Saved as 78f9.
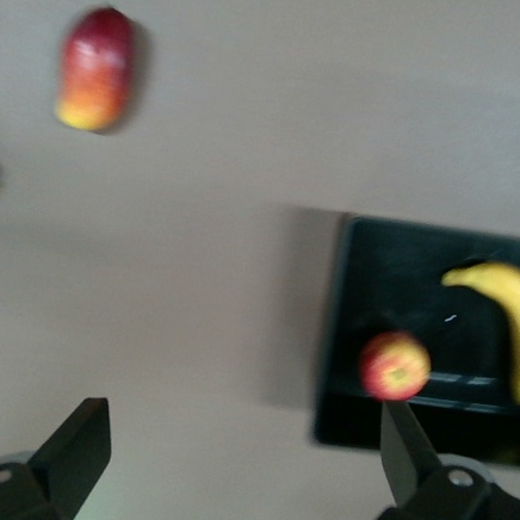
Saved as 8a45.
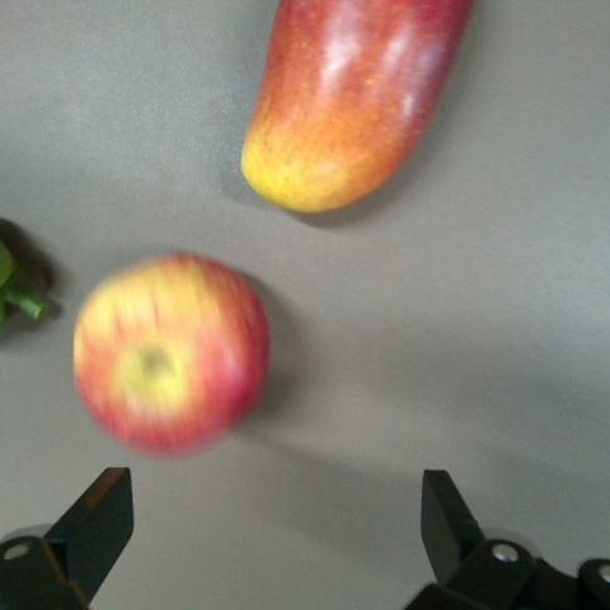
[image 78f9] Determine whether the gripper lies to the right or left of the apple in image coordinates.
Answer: Left.
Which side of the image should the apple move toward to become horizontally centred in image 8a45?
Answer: Right.
